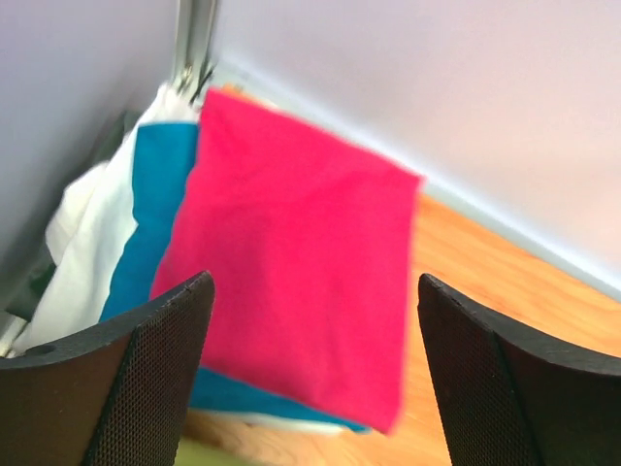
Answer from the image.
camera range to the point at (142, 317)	9.9 centimeters.
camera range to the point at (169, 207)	23.8 centimeters.
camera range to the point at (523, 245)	53.0 centimeters.
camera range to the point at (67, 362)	6.6 centimeters.
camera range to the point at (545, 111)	36.5 centimeters.
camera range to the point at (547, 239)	54.0 centimeters.
